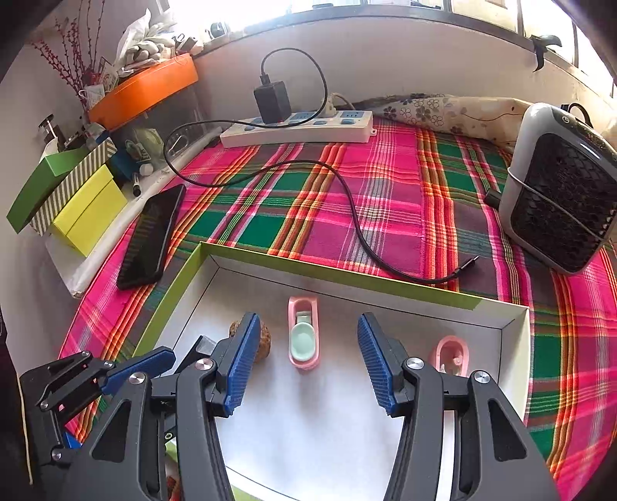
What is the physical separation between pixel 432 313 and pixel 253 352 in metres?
0.11

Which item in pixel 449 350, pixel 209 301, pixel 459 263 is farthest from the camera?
pixel 209 301

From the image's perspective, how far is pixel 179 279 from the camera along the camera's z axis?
0.16m

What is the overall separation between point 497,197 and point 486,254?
0.271ft

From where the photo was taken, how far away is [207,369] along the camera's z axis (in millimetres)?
73

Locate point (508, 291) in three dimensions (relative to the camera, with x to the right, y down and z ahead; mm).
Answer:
(160, 26, 136)

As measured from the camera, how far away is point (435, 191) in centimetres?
21.4

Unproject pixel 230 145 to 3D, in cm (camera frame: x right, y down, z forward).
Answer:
(-13.4, -19.8, 36.6)

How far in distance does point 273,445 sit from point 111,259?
1.054ft

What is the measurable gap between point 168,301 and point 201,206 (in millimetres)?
155

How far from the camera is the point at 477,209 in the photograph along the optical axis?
0.19 meters

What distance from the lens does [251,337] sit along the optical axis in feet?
0.33

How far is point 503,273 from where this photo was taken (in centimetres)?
14.5

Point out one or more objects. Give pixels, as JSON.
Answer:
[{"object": "grey heater", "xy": [559, 185]}, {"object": "loose black cable", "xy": [351, 202]}, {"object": "walnut", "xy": [265, 341]}]

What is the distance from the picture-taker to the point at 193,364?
0.242 ft

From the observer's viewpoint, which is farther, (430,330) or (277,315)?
(277,315)

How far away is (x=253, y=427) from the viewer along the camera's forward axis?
11.9cm

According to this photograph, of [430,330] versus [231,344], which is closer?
[231,344]
